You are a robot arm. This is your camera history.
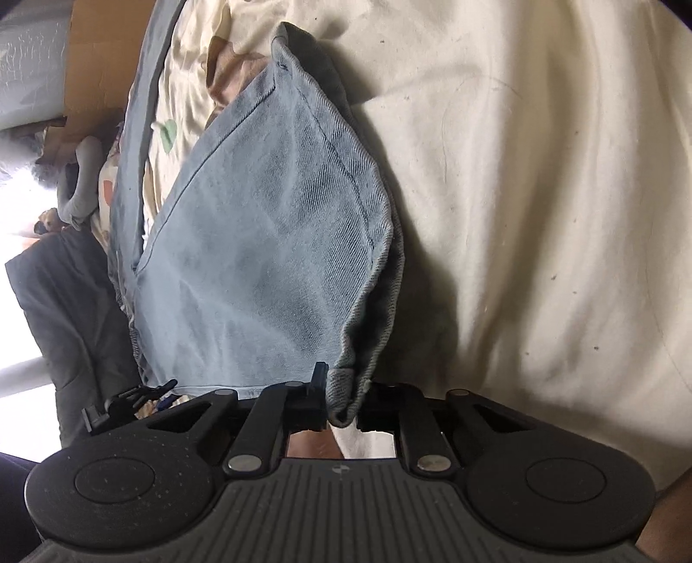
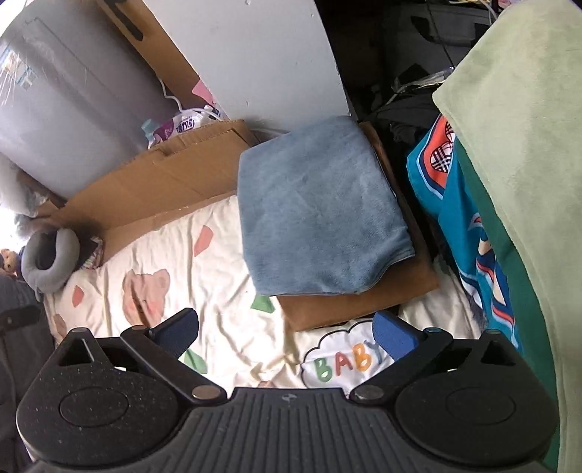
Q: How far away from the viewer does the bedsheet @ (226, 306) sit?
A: about 0.562 metres
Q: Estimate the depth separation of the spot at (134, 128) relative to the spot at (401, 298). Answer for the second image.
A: about 0.246 metres
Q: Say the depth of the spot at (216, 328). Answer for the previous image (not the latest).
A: about 0.299 metres
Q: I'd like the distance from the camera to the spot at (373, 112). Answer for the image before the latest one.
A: about 0.119 metres
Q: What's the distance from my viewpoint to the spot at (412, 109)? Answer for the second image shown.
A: about 0.402 metres
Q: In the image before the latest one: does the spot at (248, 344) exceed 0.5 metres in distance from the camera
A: no
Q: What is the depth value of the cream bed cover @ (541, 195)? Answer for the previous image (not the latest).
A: about 0.083 metres
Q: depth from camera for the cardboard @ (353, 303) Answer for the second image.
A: about 0.420 metres
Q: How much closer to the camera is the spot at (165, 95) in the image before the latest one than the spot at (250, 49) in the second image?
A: 0.069 metres
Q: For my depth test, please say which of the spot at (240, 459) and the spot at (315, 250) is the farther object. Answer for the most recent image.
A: the spot at (315, 250)
